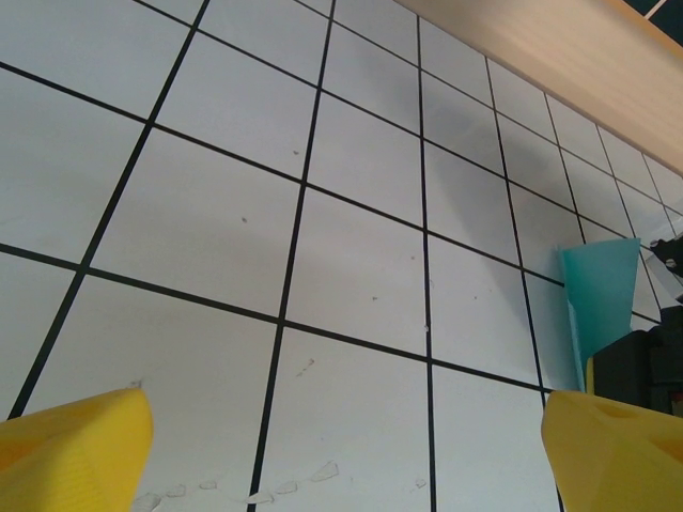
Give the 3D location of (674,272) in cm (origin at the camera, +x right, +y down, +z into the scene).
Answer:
(21.4, 1.0, 26.9)

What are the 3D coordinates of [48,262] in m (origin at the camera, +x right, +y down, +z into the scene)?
(-0.133, 0.003, 0.190)

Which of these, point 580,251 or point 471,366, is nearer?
point 471,366

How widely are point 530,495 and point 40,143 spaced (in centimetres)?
34.0

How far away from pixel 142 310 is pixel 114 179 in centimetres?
7.5

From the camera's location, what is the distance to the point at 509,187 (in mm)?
401

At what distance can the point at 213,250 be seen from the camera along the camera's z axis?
0.231 meters

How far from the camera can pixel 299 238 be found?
262 millimetres

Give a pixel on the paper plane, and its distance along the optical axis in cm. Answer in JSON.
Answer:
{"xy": [602, 293], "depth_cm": 34.1}

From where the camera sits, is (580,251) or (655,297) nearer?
(580,251)

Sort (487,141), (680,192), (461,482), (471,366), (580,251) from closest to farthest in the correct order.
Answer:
(461,482)
(471,366)
(580,251)
(487,141)
(680,192)

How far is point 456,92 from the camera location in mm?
437

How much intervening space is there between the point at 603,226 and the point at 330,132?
33.0 cm

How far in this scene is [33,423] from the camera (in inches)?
2.91

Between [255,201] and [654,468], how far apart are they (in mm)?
229

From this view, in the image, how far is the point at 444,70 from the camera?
0.446m

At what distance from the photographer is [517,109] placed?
48.7cm

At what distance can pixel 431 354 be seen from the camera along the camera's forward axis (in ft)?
0.882
